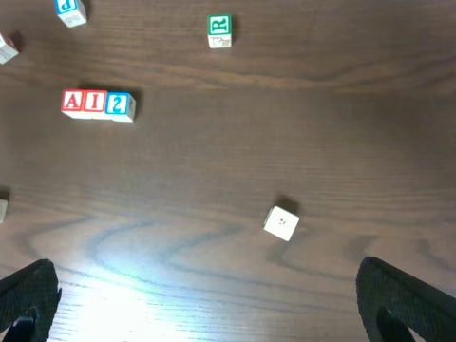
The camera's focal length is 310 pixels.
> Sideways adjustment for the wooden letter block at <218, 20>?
Right: 19 millimetres
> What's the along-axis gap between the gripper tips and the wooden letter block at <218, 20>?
364 millimetres
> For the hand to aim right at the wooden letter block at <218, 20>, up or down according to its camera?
Up
